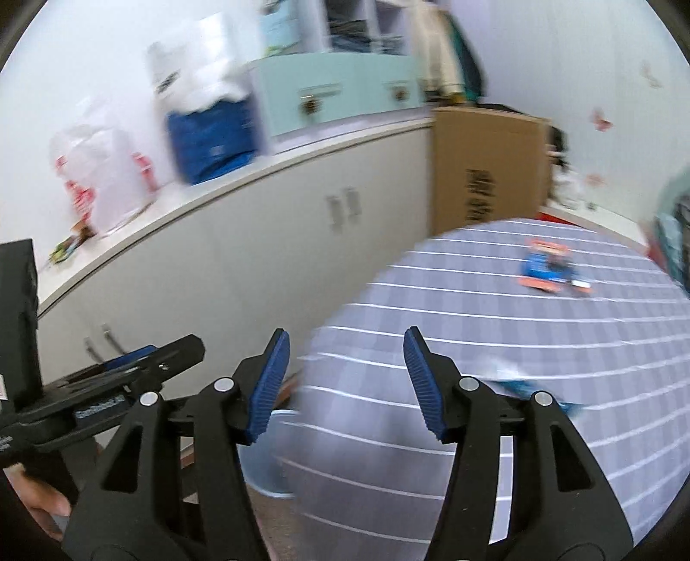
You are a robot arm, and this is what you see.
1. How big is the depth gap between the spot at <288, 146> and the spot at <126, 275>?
Close to 11.0 inches.
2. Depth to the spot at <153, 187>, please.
About 24.5 inches from the camera.
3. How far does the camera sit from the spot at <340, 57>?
It's about 26.0 inches away.
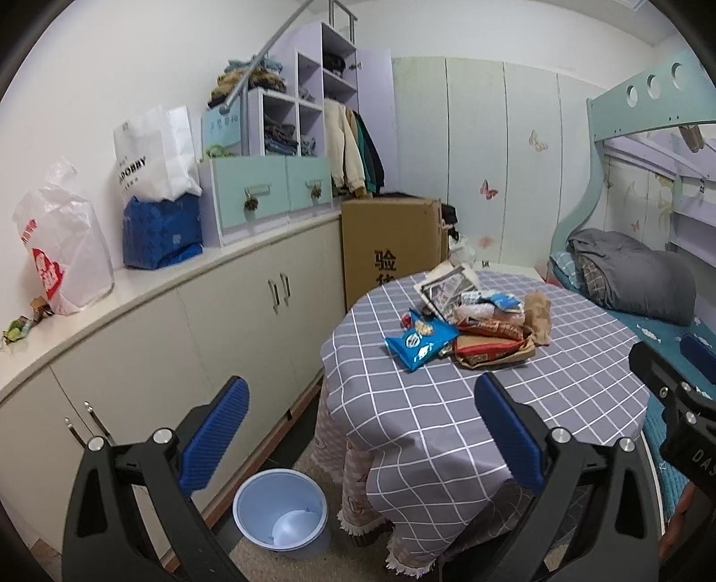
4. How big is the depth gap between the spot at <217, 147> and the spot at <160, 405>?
Close to 14.2 inches.
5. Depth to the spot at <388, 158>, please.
About 65.2 inches from the camera.
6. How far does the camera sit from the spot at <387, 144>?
It's about 63.7 inches away.
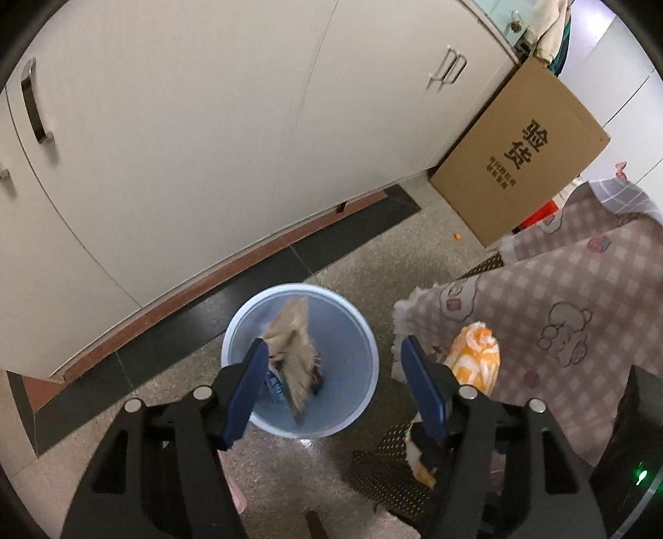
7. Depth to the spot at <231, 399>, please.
About 2.9 inches from the camera.
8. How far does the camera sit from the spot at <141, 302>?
It's about 17.9 inches away.
